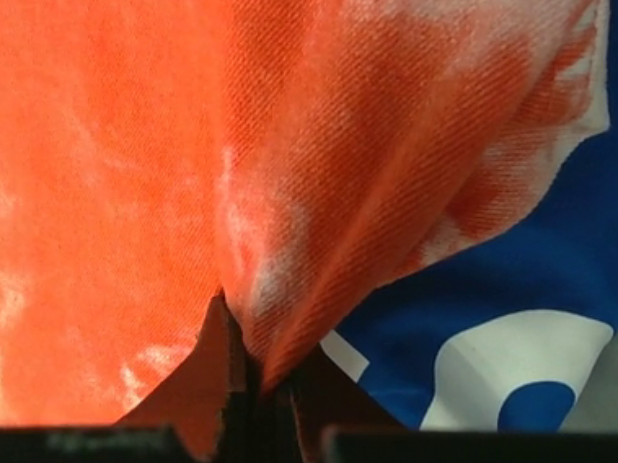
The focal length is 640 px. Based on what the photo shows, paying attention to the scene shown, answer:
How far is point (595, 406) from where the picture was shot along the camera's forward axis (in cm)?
21.0

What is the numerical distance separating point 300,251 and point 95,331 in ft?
0.31

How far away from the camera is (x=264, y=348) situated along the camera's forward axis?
0.356 feet

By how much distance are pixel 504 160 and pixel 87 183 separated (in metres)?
0.11

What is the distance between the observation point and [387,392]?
0.543ft

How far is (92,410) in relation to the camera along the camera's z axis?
6.99 inches

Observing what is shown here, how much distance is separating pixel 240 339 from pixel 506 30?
6.6 cm

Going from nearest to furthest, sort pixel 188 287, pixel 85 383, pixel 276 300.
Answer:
pixel 276 300 < pixel 188 287 < pixel 85 383

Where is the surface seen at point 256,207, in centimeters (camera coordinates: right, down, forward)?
(-0.9, -0.4, 11.0)

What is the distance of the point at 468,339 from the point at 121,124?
105 millimetres

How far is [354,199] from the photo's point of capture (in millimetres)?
105

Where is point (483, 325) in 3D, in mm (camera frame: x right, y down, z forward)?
(45, 24, 167)

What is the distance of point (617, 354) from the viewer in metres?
0.20

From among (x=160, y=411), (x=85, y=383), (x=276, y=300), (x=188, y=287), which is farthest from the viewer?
(x=85, y=383)

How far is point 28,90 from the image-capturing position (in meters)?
0.17

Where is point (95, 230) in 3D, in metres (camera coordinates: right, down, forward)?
(-0.058, 0.000, 0.170)

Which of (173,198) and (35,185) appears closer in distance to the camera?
(173,198)

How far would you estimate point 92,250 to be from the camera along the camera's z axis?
171 mm

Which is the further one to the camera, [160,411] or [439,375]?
[439,375]

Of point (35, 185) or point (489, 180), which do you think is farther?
point (35, 185)

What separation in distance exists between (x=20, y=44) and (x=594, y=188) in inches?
6.15

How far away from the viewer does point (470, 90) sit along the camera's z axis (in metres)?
0.10
